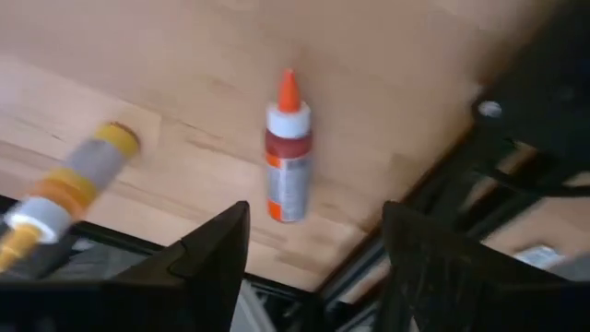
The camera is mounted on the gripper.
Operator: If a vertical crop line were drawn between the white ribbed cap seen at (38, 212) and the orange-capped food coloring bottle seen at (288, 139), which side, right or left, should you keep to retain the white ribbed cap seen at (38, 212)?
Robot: Left.
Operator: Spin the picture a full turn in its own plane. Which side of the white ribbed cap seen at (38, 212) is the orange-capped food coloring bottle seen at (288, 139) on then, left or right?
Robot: Right.
